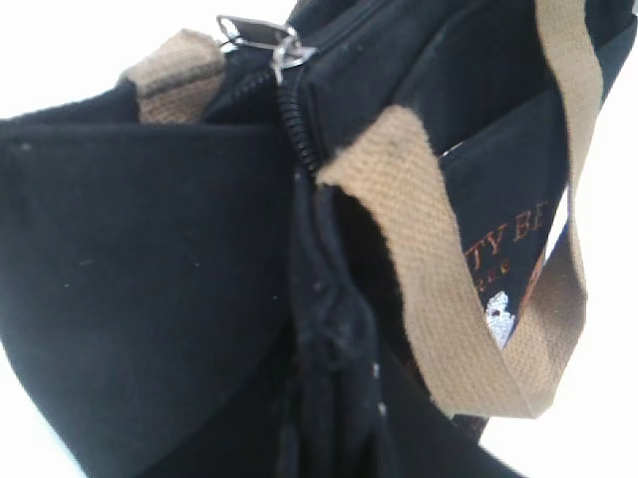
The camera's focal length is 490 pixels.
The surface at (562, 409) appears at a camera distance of 8.5in.
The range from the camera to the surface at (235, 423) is 2.9in.
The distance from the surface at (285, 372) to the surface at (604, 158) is 11.3in.
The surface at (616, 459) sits 8.1in from the camera.
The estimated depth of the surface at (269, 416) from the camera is 3.0in.
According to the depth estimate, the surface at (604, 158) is 11.9in from the camera.
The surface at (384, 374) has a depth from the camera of 3.4in.
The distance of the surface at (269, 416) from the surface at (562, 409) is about 7.4in.
